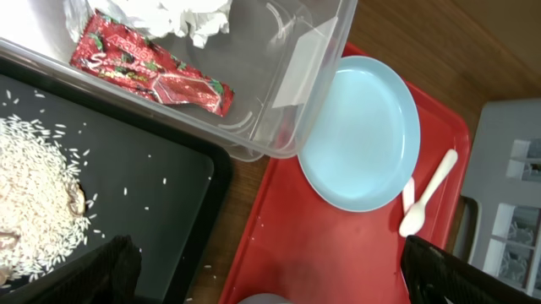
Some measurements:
Forward gap along the tool axis between gripper tips and the red wrapper at (115, 55)? (Unit: centimetres) Number only.

17.6

How far off is the black tray at (122, 136) from whoever took this picture? (Unit: centimetres) Number only.

24.6

How much should the hand move up or down, in its own frame, to line up with the red wrapper at (115, 55)? (Unit: centimetres)

4.5 up

gripper to the spoon at (412, 223): go left or go right?

right

Lateral offset, tool tip to the pale blue plate at (359, 153)? (Unit: centimetres)

11.2 right

Horizontal and vertical move so the jaws point at the red tray at (319, 252)? (Unit: centimetres)

5.9 right; 17.8 down

Would lining up on the red wrapper at (115, 55) mean heading right?

no

